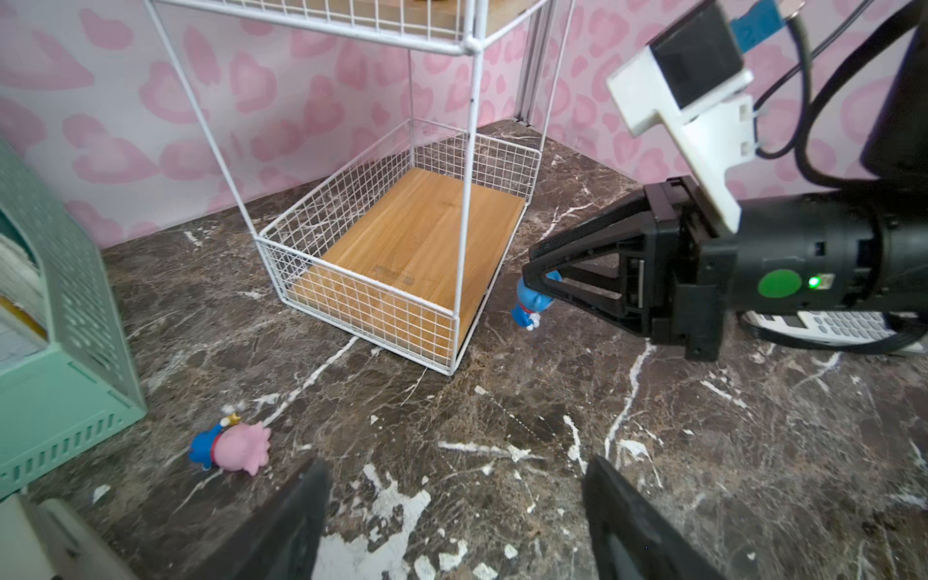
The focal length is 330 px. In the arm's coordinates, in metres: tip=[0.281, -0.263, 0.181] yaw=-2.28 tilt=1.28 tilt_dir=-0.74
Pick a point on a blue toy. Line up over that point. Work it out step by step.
Blue toy: at (533, 303)
Spot straight below the gripper: (430, 570)
Offset right in the image ≈ 0.063 m
Offset up in the image ≈ 0.126 m
Image right, in the arm's axes = (cos(yaw), sin(yaw)) = (cos(-2.28), sin(-2.28)) = (-0.651, -0.759)
Image up, in the arm's axes = (-sin(yaw), cos(yaw)) = (0.759, -0.651)
Move = offset right · image right + offset up · image up = 0.063 · (-0.651, -0.759) + 0.126 · (0.759, -0.651) = (0.055, -0.130) m
New position = tip + move = (0.281, -0.263) + (0.055, -0.130) = (0.336, -0.393) m
Length of the move = √(0.055² + (-0.130)²) = 0.141 m
Lined up before moving (within 0.02 m)? 0.141 ≥ 0.02, so no
